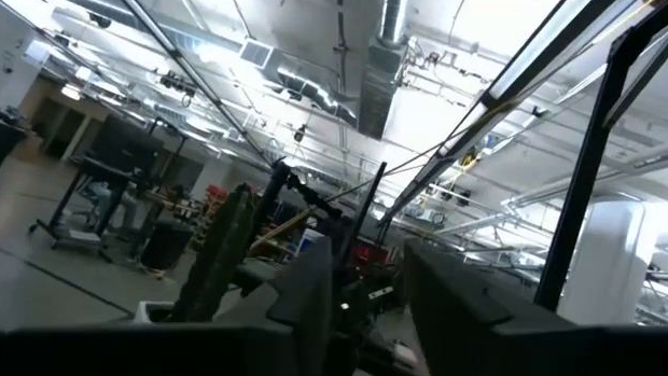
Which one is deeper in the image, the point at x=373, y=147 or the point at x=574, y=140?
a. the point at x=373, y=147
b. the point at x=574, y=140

a. the point at x=373, y=147

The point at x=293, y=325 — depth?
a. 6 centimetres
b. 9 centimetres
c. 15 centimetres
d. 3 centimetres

a. 6 centimetres

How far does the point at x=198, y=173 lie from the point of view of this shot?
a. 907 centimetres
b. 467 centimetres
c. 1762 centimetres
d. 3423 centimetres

b. 467 centimetres

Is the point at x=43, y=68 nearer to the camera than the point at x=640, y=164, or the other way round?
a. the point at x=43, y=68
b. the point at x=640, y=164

b. the point at x=640, y=164

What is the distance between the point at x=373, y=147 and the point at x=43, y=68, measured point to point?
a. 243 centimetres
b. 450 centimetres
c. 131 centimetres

b. 450 centimetres

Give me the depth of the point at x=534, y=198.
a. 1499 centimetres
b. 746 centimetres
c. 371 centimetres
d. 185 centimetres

c. 371 centimetres

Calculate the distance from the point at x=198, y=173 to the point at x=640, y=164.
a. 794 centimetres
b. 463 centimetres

b. 463 centimetres

